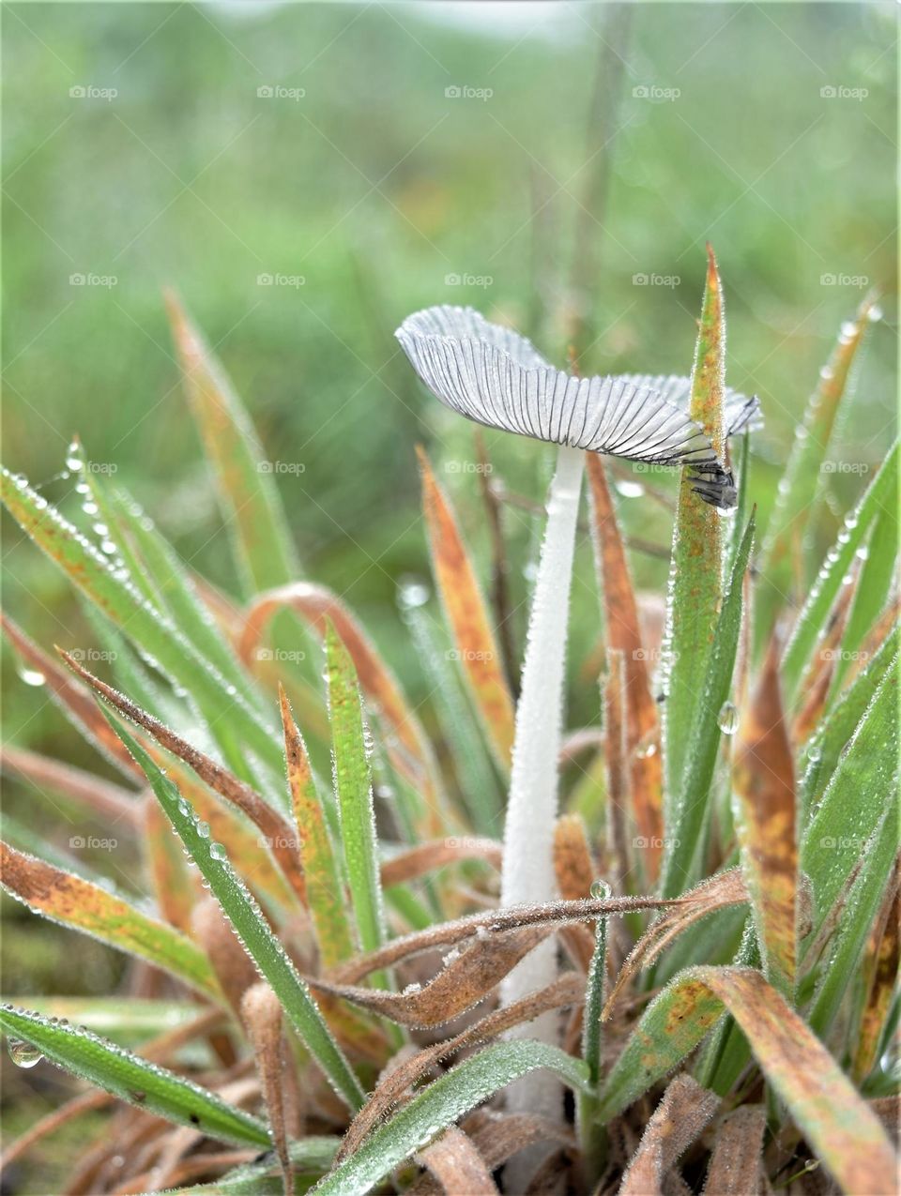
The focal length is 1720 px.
1. I wonder if the dry brown leaf near (632, 665) is further away from the camera than the grass blade near (696, 557).
yes
2. what's the real distance point (542, 795) to the mushroom near (574, 426)
Roughly is fine.
3 cm
3. Find the distance between the pleated mushroom cap near (564, 399) and the camera. Roughly is fine.
11 cm
4. What is the true 3D distance from the dry brown leaf near (632, 665) to the pleated mushroom cap near (564, 399)? Roughly is fine.
4 cm
5. Point (450, 561) and point (534, 720): which one is nearer to the camera?
point (534, 720)
6. Camera-to-thin white stalk range? Roughly is fine.
13 cm
7. By how much does the camera's distance to the mushroom near (574, 426) exceed its distance to point (769, 732)? Roughly is fine.
2 cm
